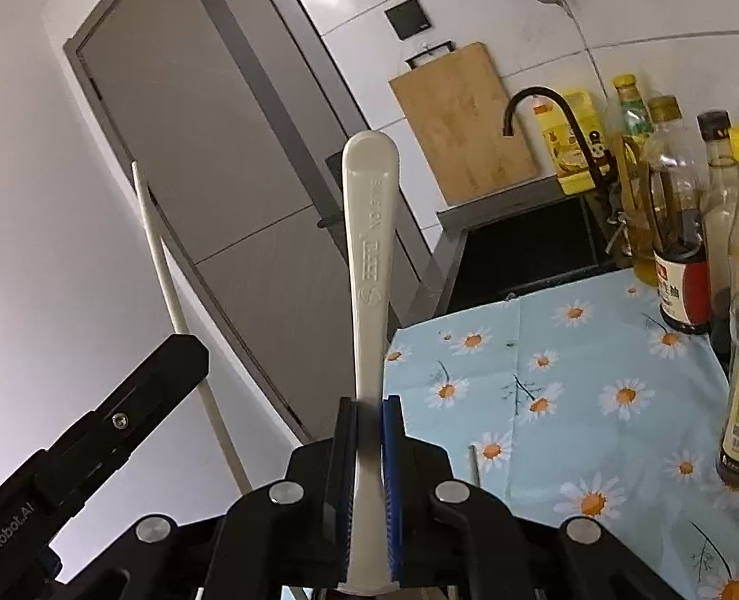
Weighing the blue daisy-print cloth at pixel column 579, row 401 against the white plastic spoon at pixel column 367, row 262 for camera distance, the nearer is the white plastic spoon.
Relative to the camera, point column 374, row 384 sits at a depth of 120 mm.
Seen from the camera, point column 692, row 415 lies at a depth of 307 mm.
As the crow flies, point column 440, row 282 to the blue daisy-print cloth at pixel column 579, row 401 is 470 mm.
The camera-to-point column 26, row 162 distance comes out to 1064 mm.
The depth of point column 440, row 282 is 848 mm.
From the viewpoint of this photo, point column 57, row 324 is 1112 mm away.
